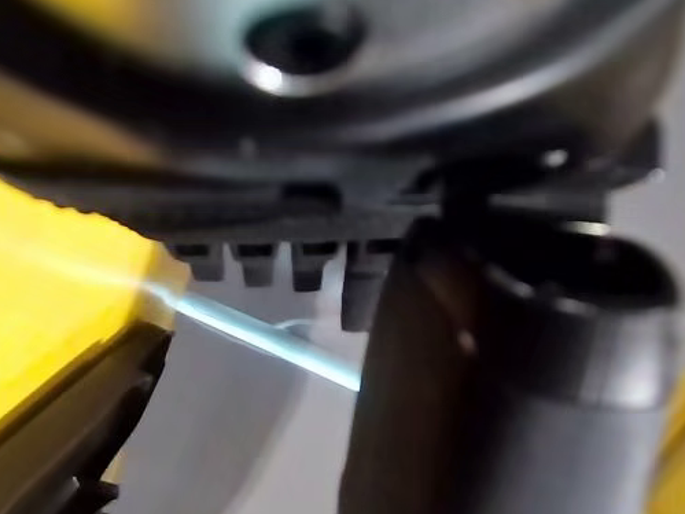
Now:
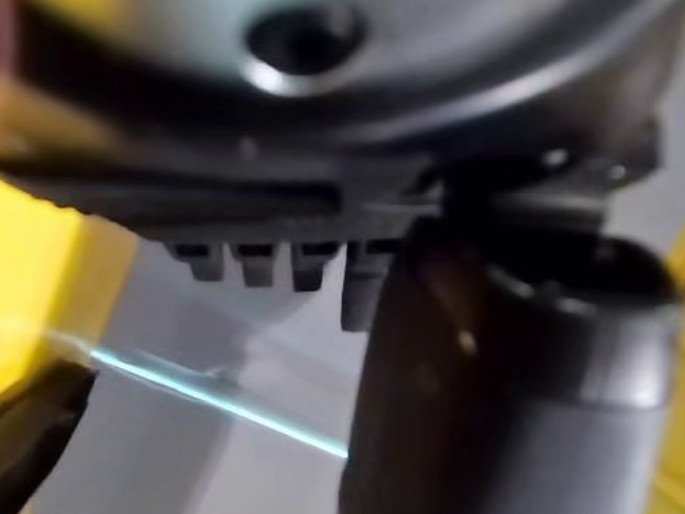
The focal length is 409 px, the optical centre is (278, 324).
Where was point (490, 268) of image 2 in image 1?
on the gripper
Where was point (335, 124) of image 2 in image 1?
on the gripper
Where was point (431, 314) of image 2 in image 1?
on the gripper
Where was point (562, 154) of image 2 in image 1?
on the gripper
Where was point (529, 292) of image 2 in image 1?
on the gripper
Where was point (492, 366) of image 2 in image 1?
on the gripper
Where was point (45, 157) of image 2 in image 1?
on the gripper
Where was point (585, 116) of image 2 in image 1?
on the gripper
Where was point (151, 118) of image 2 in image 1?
on the gripper
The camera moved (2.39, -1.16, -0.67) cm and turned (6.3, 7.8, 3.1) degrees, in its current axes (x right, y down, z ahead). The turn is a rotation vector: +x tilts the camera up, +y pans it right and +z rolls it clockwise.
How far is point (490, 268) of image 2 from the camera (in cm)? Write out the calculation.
In image 1: it moves with the camera, so can't triangulate
Depth by eye ≈ 4.9 cm
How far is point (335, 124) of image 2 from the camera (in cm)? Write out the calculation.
In image 1: it moves with the camera, so can't triangulate
Depth by eye ≈ 4.7 cm
